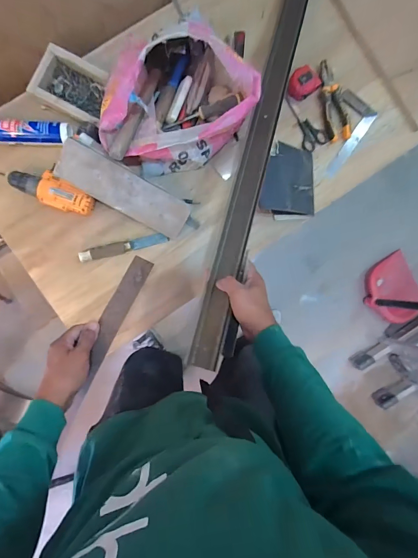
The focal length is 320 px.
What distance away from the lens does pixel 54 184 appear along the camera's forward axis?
71.1 cm

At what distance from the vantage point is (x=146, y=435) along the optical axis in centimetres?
45.2

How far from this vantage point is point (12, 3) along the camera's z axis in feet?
2.113

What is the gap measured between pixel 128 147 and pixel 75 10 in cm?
35.5

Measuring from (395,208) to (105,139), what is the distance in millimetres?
1343

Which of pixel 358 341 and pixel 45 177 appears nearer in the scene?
pixel 45 177

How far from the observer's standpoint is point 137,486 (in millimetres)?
311

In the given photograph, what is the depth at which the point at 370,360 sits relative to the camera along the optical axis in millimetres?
1275

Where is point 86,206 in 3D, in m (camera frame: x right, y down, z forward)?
(-0.273, -0.160, 0.723)

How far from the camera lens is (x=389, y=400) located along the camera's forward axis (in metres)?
1.326

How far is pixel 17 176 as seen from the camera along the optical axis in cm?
70.8

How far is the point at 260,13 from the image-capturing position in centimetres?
76.0

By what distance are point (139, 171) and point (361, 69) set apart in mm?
590

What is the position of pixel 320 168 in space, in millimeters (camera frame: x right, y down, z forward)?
(275, -273, 803)

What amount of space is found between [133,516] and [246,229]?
0.452 metres

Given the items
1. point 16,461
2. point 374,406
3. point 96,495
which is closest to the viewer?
point 96,495

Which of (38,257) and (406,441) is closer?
(38,257)

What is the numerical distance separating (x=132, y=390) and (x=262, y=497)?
18.92 inches

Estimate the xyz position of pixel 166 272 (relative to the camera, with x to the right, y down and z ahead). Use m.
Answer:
(-0.103, -0.015, 0.793)

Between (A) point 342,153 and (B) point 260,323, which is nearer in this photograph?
(B) point 260,323

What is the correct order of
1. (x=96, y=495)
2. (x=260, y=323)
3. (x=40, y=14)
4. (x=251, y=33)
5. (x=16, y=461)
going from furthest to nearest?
(x=251, y=33) → (x=40, y=14) → (x=260, y=323) → (x=16, y=461) → (x=96, y=495)

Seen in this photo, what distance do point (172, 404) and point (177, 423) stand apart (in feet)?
0.234

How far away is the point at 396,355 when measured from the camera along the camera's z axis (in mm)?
1328
